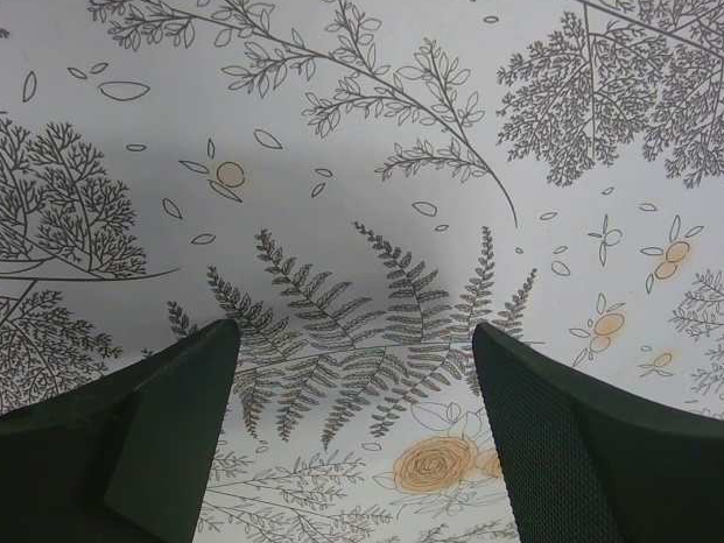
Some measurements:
Q: How far apart are the spot at (x=702, y=162) and the spot at (x=95, y=500) in real space, point to point, in centimetres?
A: 19.2 centimeters
Q: Figure out whether the spot at (x=121, y=425) or the spot at (x=441, y=69) is nearer the camera.
A: the spot at (x=121, y=425)
Q: Distance of the spot at (x=95, y=500) from the lens, in centimetres?
A: 7.0 centimeters
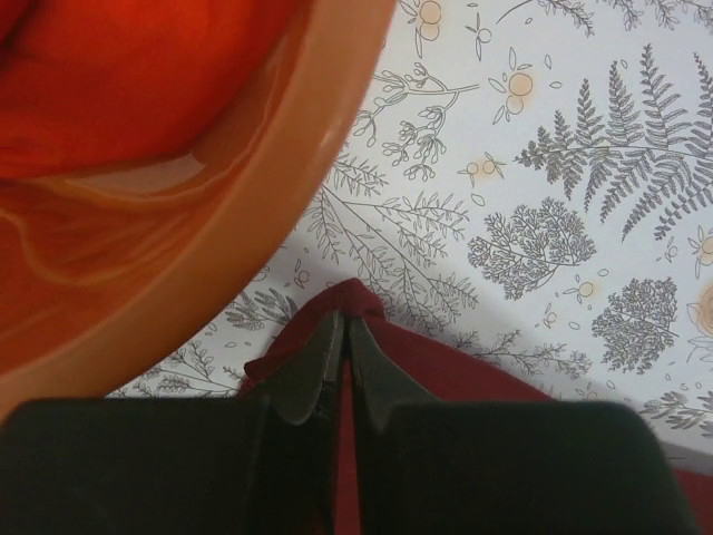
Q: How far apart are the spot at (x=703, y=259) and the spot at (x=347, y=183) in real space, point to point, in centimetres?
A: 22.0 centimeters
Q: Figure out whether the spot at (x=703, y=259) or the spot at (x=133, y=119) is nearer the camera.
A: the spot at (x=133, y=119)
Q: Distance of the spot at (x=347, y=183) from the lens, in centimetres?
A: 22.1 centimeters
